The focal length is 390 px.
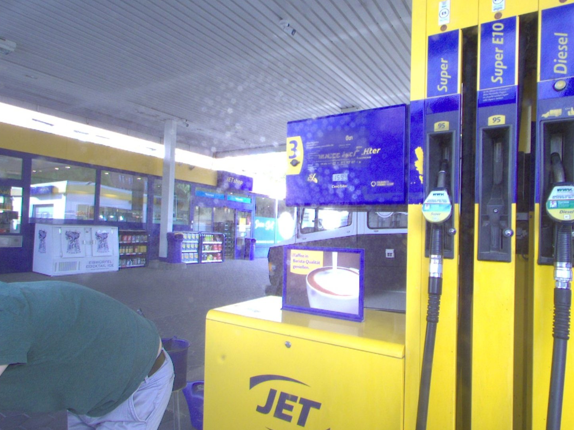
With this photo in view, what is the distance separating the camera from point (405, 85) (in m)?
1.21

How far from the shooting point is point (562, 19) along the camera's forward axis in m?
1.02

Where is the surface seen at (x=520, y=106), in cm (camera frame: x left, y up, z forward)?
(-69, 30, 114)

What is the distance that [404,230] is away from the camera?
54.7 inches

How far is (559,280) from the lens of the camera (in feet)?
14.1

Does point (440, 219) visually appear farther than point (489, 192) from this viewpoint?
No

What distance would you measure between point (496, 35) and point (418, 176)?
16.6 inches

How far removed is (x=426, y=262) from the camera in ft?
16.7

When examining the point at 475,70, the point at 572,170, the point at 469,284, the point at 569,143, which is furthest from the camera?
the point at 469,284

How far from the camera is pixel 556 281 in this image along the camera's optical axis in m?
4.29

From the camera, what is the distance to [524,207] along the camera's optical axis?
123 cm

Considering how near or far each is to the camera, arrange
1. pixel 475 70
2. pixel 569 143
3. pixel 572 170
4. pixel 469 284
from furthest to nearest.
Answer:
pixel 469 284 > pixel 475 70 > pixel 569 143 > pixel 572 170

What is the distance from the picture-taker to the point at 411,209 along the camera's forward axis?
1199 mm

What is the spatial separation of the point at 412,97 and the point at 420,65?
0.09 m

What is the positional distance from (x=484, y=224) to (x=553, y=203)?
0.26 meters

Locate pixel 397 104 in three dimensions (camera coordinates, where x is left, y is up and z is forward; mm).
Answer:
(-366, 342, 1261)

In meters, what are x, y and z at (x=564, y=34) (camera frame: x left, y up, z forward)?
(-0.74, 0.46, 1.03)

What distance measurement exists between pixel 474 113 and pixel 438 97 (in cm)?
11

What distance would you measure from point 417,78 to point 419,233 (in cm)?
56

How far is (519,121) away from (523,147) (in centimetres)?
8

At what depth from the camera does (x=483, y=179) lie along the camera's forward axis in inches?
56.3

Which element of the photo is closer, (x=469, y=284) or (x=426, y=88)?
(x=426, y=88)

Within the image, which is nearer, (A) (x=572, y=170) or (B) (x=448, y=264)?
(A) (x=572, y=170)
